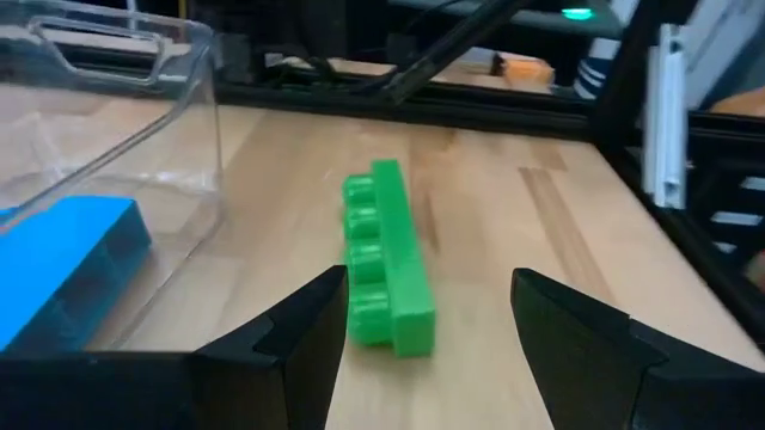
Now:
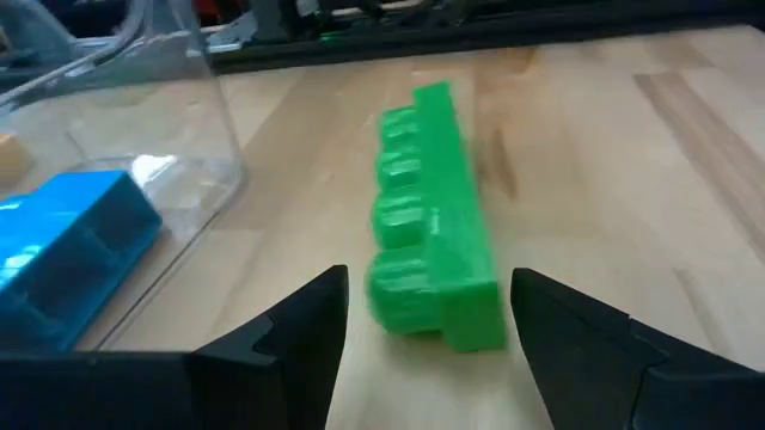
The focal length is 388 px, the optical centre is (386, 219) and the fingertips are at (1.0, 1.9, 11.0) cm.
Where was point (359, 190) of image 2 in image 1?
[324, 234]
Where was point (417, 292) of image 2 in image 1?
[379, 314]
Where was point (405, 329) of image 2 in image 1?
[367, 340]
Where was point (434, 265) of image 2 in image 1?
[391, 295]
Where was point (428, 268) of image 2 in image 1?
[387, 297]
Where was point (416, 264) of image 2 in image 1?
[378, 295]
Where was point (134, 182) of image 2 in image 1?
[138, 208]
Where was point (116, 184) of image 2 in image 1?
[127, 210]
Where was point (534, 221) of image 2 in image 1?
[453, 271]
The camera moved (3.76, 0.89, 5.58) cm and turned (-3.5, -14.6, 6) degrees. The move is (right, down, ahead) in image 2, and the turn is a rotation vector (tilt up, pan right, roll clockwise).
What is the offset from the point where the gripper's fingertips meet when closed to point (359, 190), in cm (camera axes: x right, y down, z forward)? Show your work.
Match in image 1: (324, 234)
Lens distortion: small
Without the rotation = (324, 234) rotated by (3.5, 14.6, -6) degrees = (424, 211)
Disparity in x = 424 - 359 = 65 px
Pixels from centre = 424 - 386 = 38 px
Depth = (focal length * move right - pixels from centre * move ahead) / disparity = (388 * 3.76 - 38 * 5.58) / 65 = (1458.88 - 212.04) / 65 = 1246.84 / 65 = 19.2 cm
Right of the camera = (x - centre x) * depth / focal length = (359 - 386) * 19.2 / 388 = -1.3 cm
Down from the camera = (y - centre y) * depth / focal length = (190 - 219) * 19.2 / 388 = -1.4 cm
From the fingertips = (right, down, depth) - fingertips = (-1.3, -1.4, 19.2) - (1.0, 1.9, 11.0) = (-2.3, -3.3, 8.2) cm
Between the fingers? no
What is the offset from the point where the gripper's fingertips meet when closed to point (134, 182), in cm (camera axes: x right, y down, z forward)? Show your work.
Match in image 1: (138, 208)
Lens distortion: small
Without the rotation = (138, 208) rotated by (3.5, 14.6, -6) degrees = (259, 205)
Disparity in x = 259 - 134 = 125 px
Pixels from centre = 259 - 386 = -127 px
Depth = (focal length * move right - pixels from centre * move ahead) / disparity = (388 * 3.76 - (-127) * 5.58) / 125 = (1458.88 - (-708.66)) / 125 = 2167.54 / 125 = 17.3 cm
Right of the camera = (x - centre x) * depth / focal length = (134 - 386) * 17.3 / 388 = -11.2 cm
Down from the camera = (y - centre y) * depth / focal length = (182 - 219) * 17.3 / 388 = -1.6 cm
From the fingertips = (right, down, depth) - fingertips = (-11.2, -1.6, 17.3) - (1.0, 1.9, 11.0) = (-12.2, -3.5, 6.3) cm
Between the fingers? no
